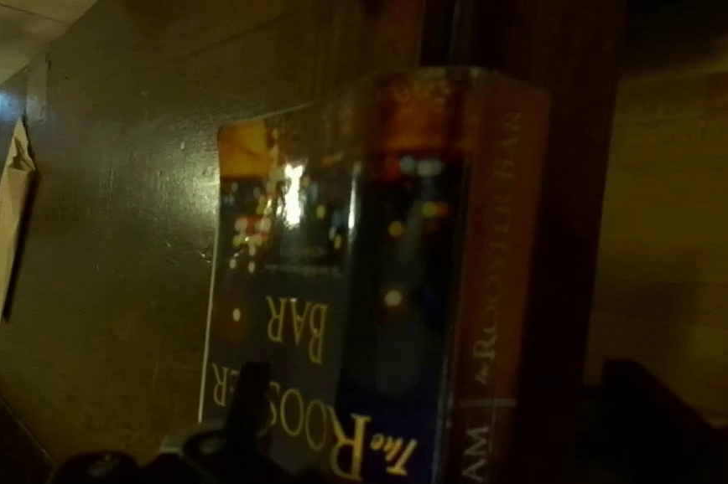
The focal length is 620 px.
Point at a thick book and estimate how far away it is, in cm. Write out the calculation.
Position in the image: (382, 178)
Edges: (345, 480), (388, 74)
Size in pixels = sqrt((388 - 345)**2 + (480 - 74)**2) = 408 px
True size ~ 10.2 cm
Depth = focal length * true size / size in pixels = 620 * 10.2 / 408 = 15.5 cm
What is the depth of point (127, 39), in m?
0.384
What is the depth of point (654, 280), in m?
0.922
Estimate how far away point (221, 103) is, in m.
0.284
